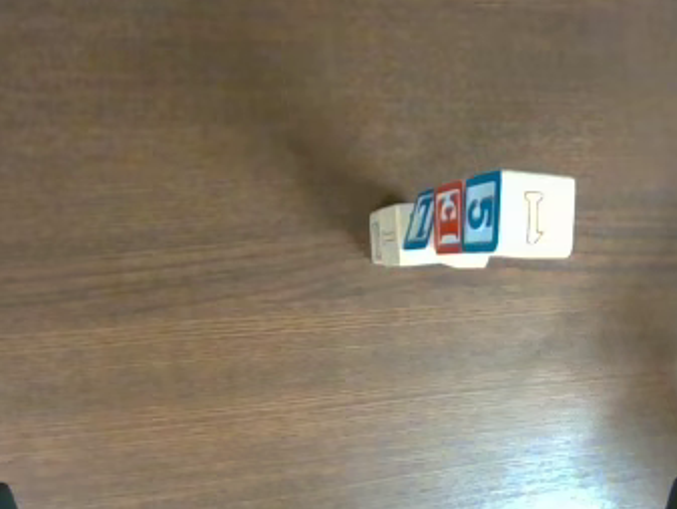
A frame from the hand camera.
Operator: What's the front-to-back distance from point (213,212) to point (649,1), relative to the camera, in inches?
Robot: Approx. 2.7 in.
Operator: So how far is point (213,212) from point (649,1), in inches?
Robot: Approx. 12.4 in.
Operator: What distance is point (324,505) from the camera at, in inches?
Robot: Approx. 14.5 in.
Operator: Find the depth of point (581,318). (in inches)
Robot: Approx. 16.2 in.
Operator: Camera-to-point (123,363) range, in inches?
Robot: Approx. 13.6 in.
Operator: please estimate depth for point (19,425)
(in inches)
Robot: Approx. 13.1 in.
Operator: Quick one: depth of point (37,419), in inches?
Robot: Approx. 13.2 in.
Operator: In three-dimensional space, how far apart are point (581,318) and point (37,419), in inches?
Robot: Approx. 12.7 in.
